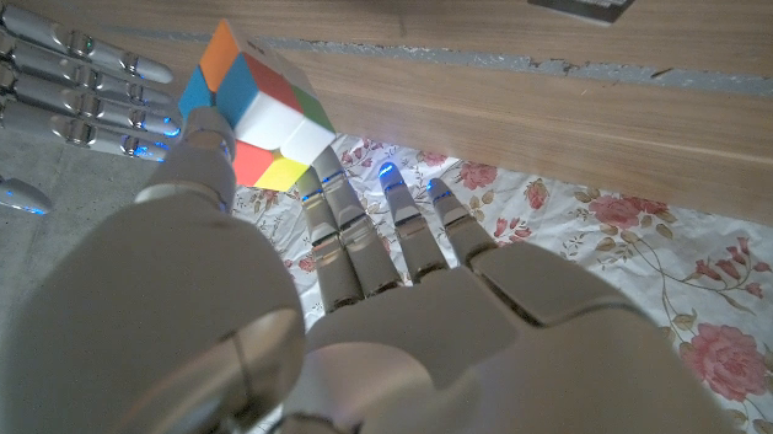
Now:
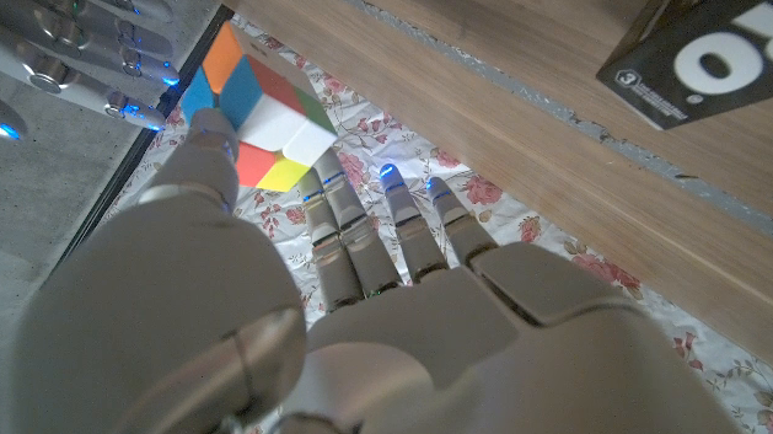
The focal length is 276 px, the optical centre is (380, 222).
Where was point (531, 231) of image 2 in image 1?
[538, 195]
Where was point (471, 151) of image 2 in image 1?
[453, 141]
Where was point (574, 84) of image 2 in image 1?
[519, 30]
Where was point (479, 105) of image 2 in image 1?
[443, 91]
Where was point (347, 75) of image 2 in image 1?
hidden
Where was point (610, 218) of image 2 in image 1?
[608, 149]
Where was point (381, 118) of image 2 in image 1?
[361, 145]
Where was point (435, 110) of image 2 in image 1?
[406, 114]
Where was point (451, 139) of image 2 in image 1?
[431, 137]
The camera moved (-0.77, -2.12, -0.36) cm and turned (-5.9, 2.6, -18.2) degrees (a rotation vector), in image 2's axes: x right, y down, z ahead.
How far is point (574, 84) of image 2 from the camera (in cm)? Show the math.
In image 1: (519, 30)
Lens distortion: small, but non-square pixels can throw off triangulation
Estimated depth ≈ 19.8 cm
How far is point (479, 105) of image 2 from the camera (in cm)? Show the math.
In image 1: (443, 91)
Lens distortion: small, but non-square pixels can throw off triangulation
Estimated depth ≈ 30.1 cm
